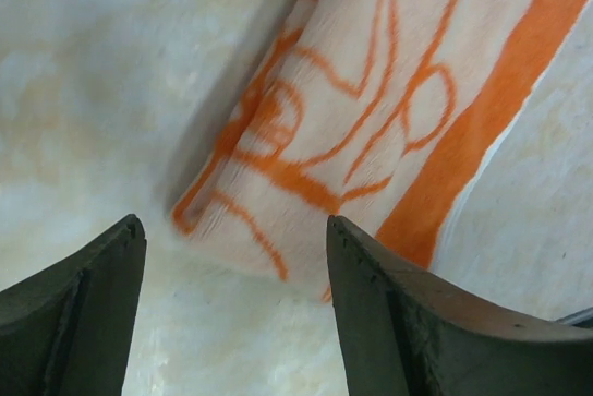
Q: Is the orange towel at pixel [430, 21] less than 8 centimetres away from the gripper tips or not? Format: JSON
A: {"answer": false}
